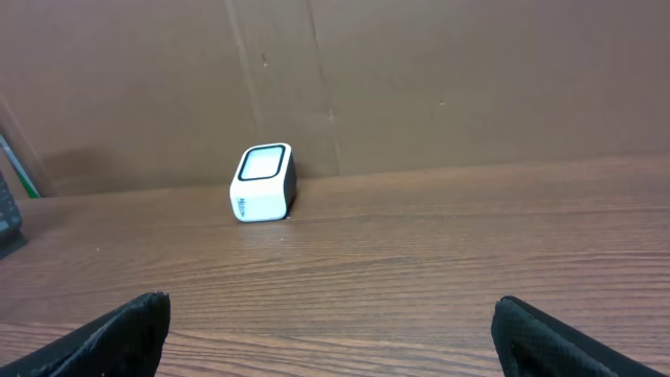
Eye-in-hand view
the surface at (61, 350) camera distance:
62 mm
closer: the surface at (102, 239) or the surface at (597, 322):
The surface at (597, 322)
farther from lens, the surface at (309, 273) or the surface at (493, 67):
The surface at (493, 67)
